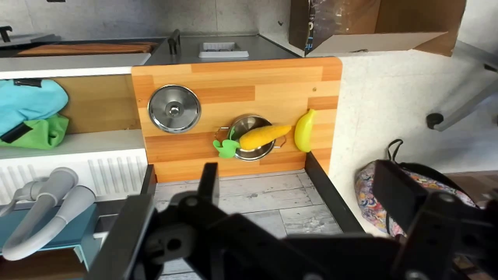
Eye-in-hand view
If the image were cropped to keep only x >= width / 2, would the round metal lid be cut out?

yes

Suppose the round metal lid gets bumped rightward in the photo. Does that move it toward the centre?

yes

